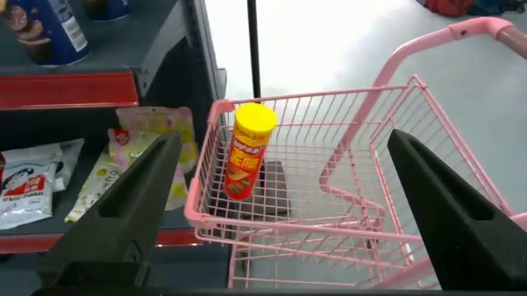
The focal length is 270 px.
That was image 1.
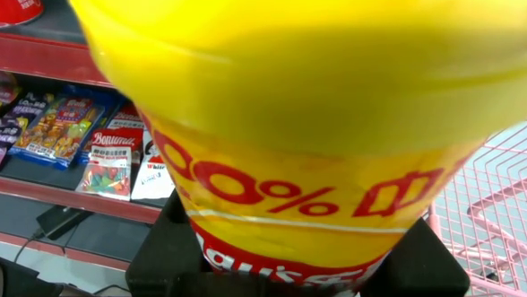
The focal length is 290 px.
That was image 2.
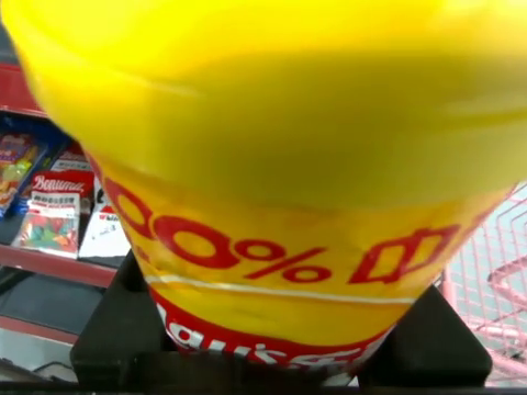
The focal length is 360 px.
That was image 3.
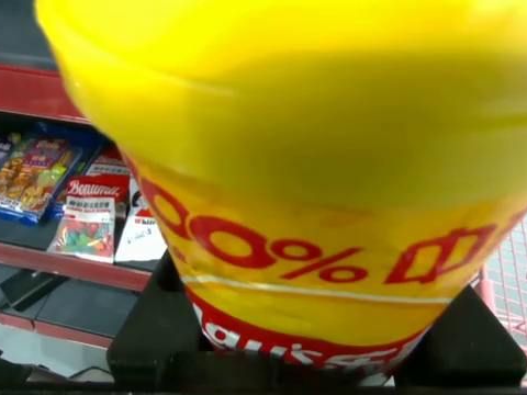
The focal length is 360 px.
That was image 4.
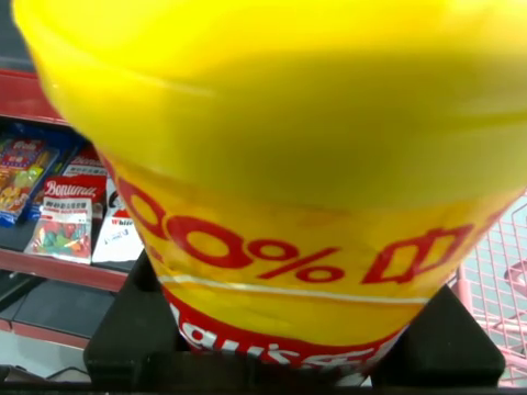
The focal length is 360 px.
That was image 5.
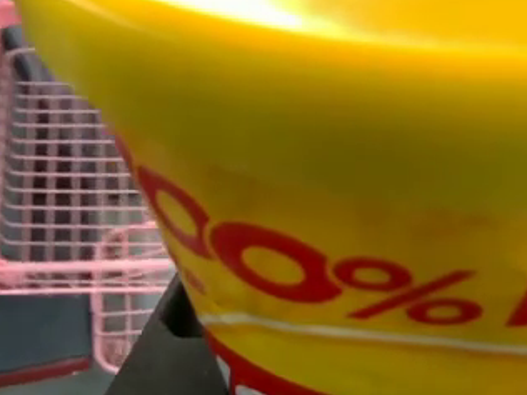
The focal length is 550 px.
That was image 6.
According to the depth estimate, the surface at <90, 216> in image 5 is 0.65 m from the camera.
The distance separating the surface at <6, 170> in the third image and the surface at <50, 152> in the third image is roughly 0.09 m.
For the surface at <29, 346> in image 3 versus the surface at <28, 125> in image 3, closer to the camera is the surface at <28, 125> in image 3.
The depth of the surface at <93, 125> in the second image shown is 0.72 m.
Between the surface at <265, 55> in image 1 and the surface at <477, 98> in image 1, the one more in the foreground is the surface at <477, 98> in image 1.
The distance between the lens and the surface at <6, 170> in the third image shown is 0.68 m.
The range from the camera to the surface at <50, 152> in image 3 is 0.73 m.
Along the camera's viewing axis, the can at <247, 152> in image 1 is 0.46 m out.
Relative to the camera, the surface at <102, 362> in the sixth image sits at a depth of 1.04 m.
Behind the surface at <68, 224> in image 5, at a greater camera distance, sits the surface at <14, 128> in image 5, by 0.12 m.
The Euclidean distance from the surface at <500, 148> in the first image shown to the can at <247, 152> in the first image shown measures 1.67 m.
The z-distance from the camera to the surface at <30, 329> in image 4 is 1.02 m.
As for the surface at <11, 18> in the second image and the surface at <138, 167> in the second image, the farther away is the surface at <138, 167> in the second image.
